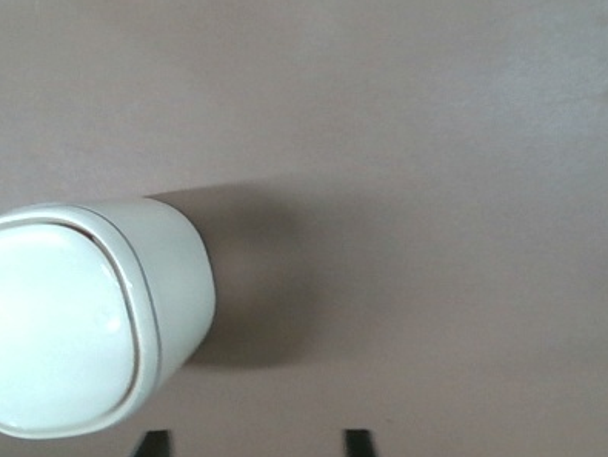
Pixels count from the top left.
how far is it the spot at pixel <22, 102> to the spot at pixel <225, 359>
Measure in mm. I get 253 millimeters.
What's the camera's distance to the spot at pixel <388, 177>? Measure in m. I'd say 0.412 meters.
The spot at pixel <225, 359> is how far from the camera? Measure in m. I'd say 0.451 meters.
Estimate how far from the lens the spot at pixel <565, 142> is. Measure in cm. It's 38.8 centimeters away.
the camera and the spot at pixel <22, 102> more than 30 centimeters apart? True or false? True.
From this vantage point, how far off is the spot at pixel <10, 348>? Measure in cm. About 32.0 centimeters.
